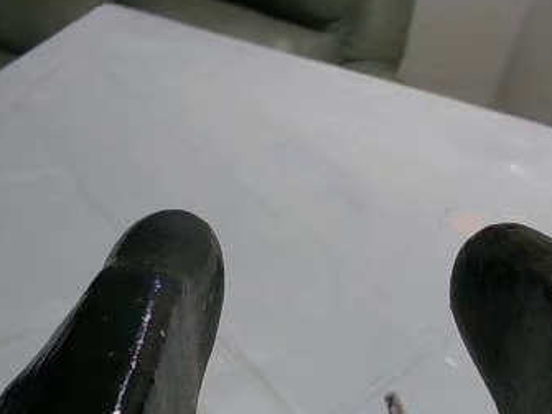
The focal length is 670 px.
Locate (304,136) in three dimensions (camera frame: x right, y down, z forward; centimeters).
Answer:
(2.6, -6.4, 60.4)

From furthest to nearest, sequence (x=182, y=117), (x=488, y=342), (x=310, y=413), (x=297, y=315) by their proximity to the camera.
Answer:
(x=182, y=117) → (x=297, y=315) → (x=310, y=413) → (x=488, y=342)

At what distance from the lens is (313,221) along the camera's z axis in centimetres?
45.0

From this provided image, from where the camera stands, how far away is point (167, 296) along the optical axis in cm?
7.4

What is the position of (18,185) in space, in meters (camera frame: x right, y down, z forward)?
(-0.148, -0.012, 0.389)

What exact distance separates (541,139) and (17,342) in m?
0.72

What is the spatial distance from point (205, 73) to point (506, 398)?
0.65m

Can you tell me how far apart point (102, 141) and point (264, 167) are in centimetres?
12.1

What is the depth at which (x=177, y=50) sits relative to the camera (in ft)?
2.51

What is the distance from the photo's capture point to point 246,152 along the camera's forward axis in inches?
20.94

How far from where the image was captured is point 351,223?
0.47 m

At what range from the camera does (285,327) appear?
1.094 feet

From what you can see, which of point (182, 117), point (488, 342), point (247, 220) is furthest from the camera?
point (182, 117)

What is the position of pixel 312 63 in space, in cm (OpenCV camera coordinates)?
(4.8, -18.4, 85.9)

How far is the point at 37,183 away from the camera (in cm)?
39.5

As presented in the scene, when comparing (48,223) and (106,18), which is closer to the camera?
(48,223)

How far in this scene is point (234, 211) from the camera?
434 mm

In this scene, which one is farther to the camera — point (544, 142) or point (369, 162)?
point (544, 142)

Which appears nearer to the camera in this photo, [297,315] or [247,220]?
[297,315]

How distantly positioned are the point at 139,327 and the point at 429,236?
17.00 inches

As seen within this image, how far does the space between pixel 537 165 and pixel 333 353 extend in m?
0.50

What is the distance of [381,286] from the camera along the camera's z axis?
39.8 cm

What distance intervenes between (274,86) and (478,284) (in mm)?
656
